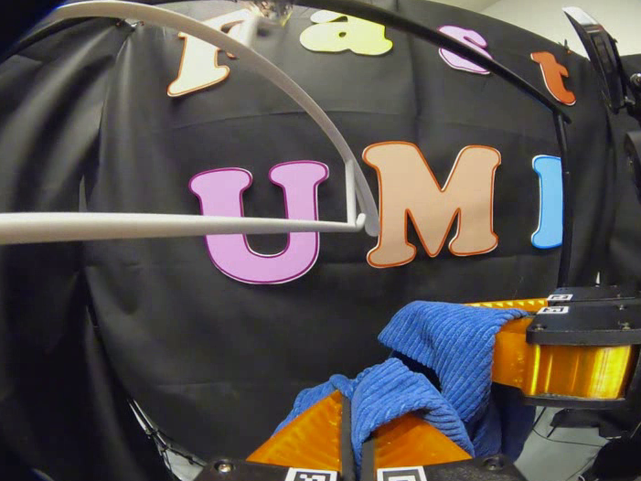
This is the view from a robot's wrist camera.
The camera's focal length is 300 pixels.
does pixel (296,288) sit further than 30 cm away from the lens yes
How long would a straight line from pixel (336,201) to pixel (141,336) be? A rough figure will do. approx. 59 cm
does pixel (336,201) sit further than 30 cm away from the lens yes
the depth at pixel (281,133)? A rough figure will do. approx. 57 cm
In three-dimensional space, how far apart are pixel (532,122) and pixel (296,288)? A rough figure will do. approx. 77 cm
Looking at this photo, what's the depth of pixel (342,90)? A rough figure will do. approx. 55 cm
